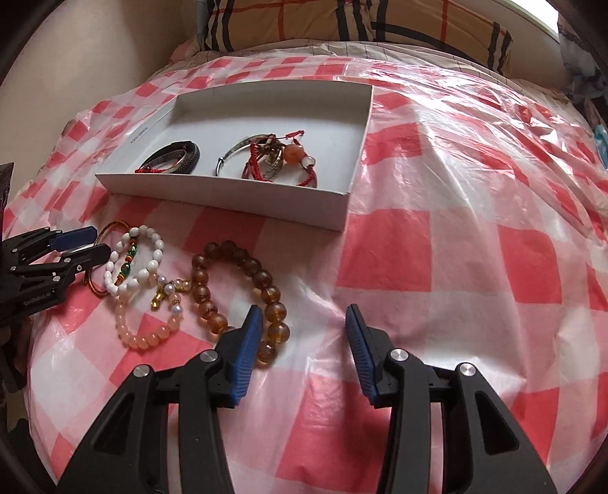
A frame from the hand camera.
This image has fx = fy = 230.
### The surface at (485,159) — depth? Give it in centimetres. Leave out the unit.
14.5

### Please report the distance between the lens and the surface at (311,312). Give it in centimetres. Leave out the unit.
12.4

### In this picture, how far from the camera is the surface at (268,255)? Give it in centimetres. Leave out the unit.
14.6

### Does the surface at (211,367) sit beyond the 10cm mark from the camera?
no

